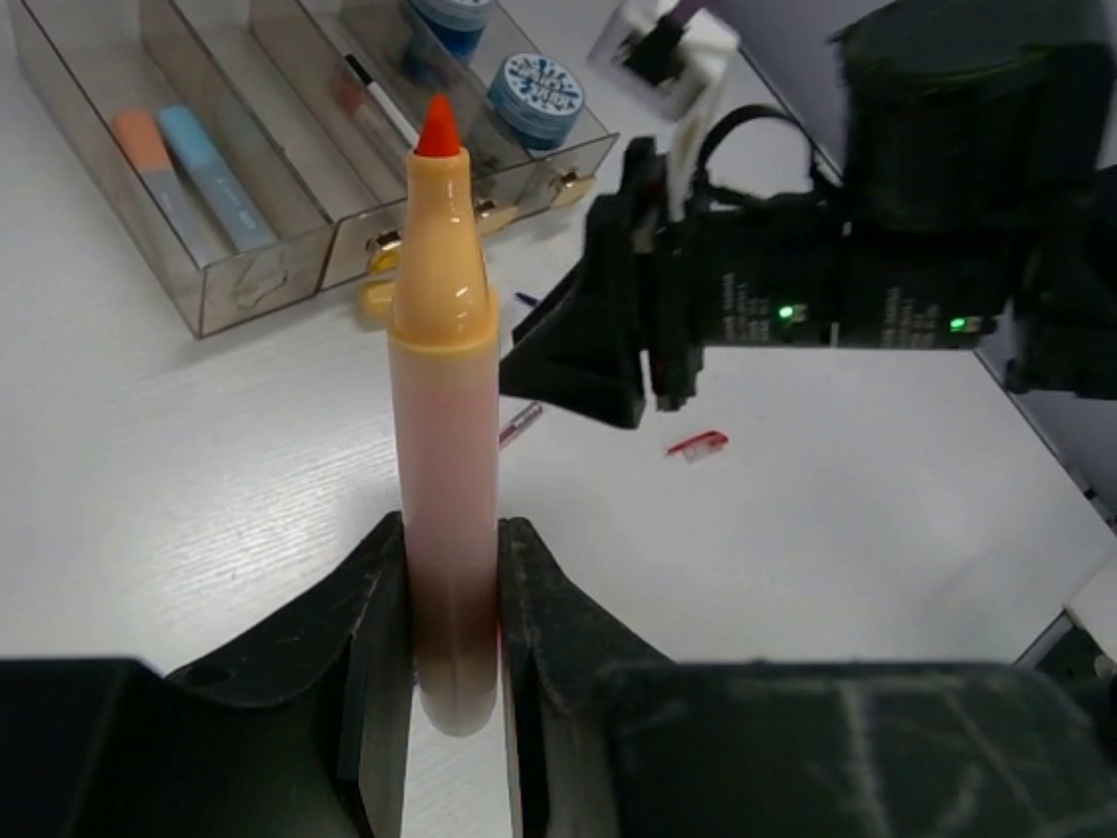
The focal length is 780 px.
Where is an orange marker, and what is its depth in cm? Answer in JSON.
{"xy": [440, 337], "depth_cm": 9.4}
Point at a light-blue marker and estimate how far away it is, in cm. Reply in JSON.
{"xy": [187, 137], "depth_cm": 46.0}
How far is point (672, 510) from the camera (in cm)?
49.2
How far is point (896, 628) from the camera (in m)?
0.518
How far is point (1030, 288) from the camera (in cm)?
24.8
